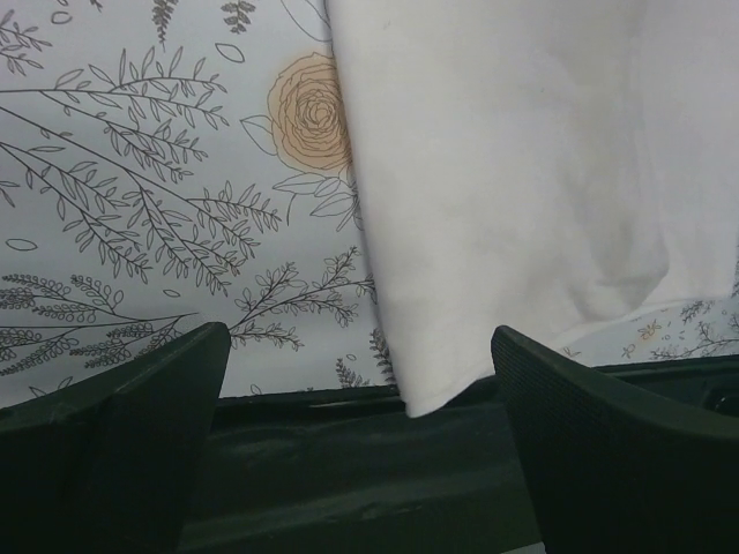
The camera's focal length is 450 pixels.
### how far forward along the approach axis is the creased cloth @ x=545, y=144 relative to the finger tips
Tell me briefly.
Approx. 9.2 centimeters.

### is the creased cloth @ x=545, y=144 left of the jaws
no

